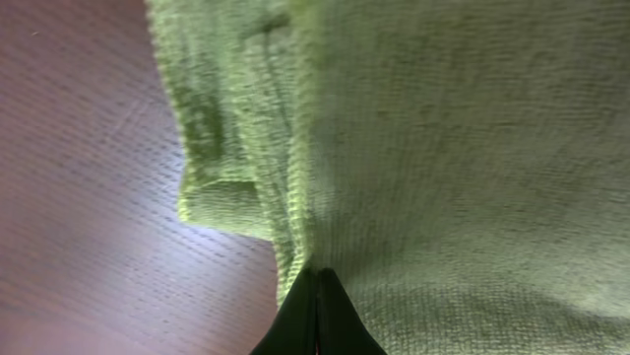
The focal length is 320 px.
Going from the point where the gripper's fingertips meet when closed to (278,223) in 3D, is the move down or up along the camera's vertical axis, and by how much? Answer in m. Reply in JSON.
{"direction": "up", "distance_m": 0.020}

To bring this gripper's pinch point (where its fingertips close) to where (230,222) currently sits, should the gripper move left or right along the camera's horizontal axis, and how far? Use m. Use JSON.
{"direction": "left", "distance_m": 0.026}

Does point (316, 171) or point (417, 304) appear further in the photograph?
point (417, 304)

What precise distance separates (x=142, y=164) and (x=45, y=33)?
50mm

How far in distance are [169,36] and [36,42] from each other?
5.9 centimetres

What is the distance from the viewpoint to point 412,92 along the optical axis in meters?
0.082

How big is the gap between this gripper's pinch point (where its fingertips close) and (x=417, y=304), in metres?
0.046

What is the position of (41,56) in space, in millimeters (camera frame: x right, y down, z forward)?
(-90, -40, 105)

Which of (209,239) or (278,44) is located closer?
(278,44)

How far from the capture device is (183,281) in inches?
5.79

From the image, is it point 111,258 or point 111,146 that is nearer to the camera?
point 111,146

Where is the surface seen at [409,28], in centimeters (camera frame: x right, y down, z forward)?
(2.3, -3.4, 7.4)

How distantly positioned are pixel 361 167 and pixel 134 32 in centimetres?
8.2

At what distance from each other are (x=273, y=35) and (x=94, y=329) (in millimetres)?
183

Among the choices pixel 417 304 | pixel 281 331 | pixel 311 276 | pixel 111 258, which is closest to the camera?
pixel 281 331

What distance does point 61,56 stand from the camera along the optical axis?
0.104 m

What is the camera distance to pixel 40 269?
15.2 centimetres

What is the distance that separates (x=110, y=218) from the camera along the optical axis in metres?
0.134

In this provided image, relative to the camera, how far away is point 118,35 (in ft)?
0.327

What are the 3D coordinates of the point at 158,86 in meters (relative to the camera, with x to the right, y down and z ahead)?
(-0.051, -0.030, 0.106)

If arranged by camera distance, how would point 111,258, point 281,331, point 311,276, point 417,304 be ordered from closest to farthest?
point 281,331, point 311,276, point 417,304, point 111,258

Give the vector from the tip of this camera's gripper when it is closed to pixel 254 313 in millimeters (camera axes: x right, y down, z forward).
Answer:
(-27, 31, 58)

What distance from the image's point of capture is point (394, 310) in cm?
11.8

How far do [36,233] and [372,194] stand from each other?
15.0 cm

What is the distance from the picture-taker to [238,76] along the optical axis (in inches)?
3.32

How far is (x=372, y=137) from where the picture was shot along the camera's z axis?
8.8cm

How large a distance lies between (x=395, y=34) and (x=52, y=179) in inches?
5.48
